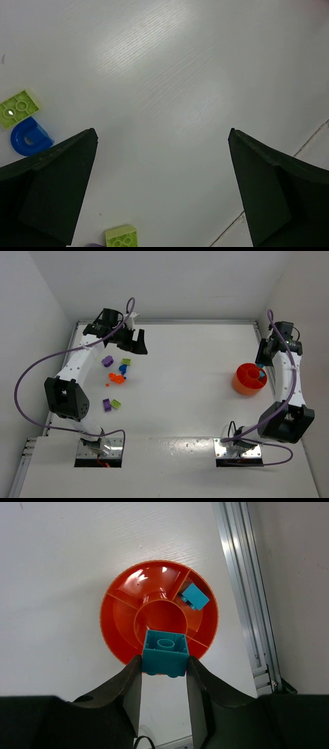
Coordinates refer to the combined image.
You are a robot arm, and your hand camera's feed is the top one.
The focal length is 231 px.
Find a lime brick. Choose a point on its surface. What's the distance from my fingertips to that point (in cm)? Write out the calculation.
Where the fingertips would meet: pixel (161, 134), depth ~ 14.9 cm
Lime brick: pixel (15, 108), depth ~ 28.9 cm
Forward = object depth - fingertip depth = 28.9 - 14.9 = 14.0 cm
Right of the fingertips ~ -19.1 cm
Down from the fingertips ~ -1.5 cm
Distance = sqrt(forward**2 + right**2 + down**2) = sqrt(14.0**2 + (-19.1)**2 + (-1.5)**2) = 23.7 cm
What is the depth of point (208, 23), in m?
0.390
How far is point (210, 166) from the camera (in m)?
0.421
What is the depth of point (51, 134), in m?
0.321
